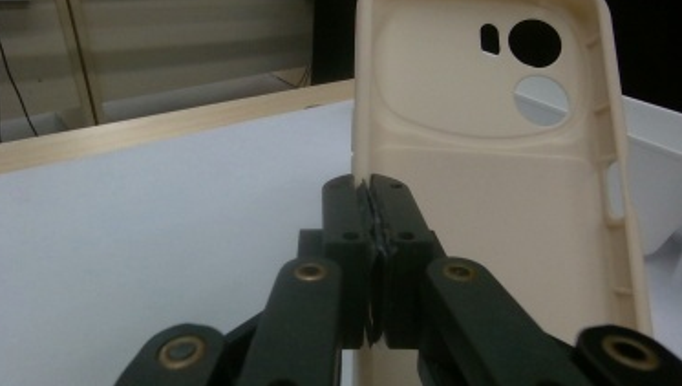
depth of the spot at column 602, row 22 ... 120 mm.
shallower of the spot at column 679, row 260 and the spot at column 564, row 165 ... The spot at column 564, row 165.
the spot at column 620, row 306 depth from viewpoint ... 106 mm.
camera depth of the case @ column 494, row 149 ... 117 mm.
